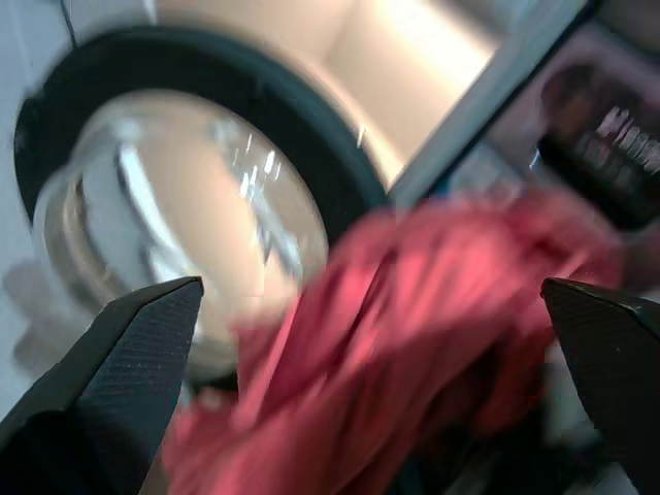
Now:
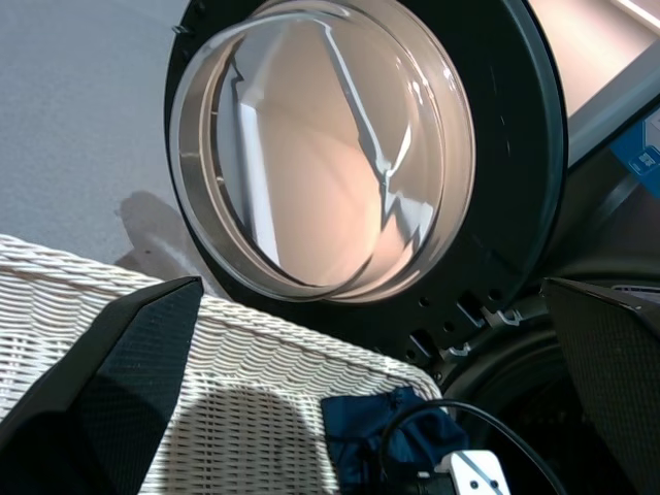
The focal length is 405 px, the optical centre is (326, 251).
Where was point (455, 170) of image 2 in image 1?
[309, 238]
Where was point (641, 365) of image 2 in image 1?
on the gripper
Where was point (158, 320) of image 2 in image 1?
on the gripper
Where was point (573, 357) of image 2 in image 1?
on the gripper
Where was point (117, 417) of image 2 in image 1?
on the gripper
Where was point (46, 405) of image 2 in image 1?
on the gripper
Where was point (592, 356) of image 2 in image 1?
on the gripper
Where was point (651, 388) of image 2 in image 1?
on the gripper
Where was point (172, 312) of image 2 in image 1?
on the gripper
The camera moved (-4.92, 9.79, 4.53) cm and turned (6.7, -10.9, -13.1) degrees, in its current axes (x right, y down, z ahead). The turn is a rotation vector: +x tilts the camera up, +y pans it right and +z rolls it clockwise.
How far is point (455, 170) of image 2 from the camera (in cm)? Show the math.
In image 1: (309, 238)
Lens distortion: small
Without the rotation = (309, 238) rotated by (-6.7, 10.9, 13.1) degrees = (384, 291)
Disparity in y = 291 − 170 = 121 px
Pixels from centre = 291 − 251 = 40 px
Depth = (focal length × move down − pixels from centre × move ahead) ÷ disparity = (405 × 9.79 − 40 × 4.53) ÷ 121 = (3964.95 − 181.2) ÷ 121 = 3783.75 ÷ 121 = 31.3 cm
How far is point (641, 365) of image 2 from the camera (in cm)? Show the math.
In image 1: it moves with the camera, so can't triangulate
Depth by eye ≈ 7.7 cm
